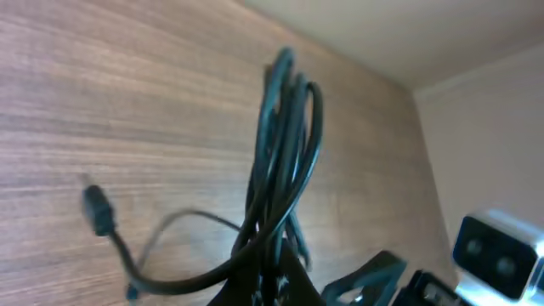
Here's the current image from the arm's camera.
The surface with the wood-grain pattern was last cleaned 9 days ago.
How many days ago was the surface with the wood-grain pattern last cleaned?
It was last cleaned 9 days ago.
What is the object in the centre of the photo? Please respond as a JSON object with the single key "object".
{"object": "cable"}
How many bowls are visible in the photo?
None
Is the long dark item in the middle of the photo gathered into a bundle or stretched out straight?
Gathered into a bundle
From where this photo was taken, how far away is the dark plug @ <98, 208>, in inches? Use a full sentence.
The dark plug @ <98, 208> sits 9.1 inches from the camera.
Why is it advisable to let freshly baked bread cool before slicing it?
Cooling allows the crumb to set, so that the bread slices cleanly and does not become gummy.
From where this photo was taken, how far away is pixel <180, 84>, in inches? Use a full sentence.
The depth at pixel <180, 84> is 12.3 inches.
